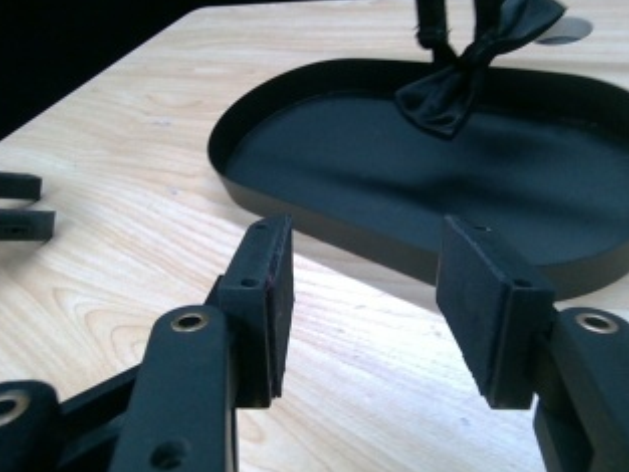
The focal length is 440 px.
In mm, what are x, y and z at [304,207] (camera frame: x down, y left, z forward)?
(-16, 5, 245)

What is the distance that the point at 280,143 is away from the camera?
0.348 m

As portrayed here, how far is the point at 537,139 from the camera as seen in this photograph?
10.52 inches

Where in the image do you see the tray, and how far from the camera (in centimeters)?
[308, 229], 26.3 centimeters

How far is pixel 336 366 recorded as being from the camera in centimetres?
20.7

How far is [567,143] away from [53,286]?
0.352 meters

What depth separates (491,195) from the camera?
0.246 metres

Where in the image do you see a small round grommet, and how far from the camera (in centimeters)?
[567, 31], 34.8 centimeters

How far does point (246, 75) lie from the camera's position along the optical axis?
0.464 meters

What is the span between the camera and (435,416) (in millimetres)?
178

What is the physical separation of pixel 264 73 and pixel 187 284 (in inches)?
10.61

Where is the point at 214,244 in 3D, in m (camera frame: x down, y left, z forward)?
(0.005, 0.066, 0.291)

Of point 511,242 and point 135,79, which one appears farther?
point 135,79

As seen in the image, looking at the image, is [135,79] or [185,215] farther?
[135,79]

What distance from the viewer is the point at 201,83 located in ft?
1.584

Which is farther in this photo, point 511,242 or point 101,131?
point 101,131

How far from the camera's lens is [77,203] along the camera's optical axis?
38.2 centimetres

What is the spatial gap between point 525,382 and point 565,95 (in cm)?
24.4

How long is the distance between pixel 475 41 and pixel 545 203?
0.313 ft
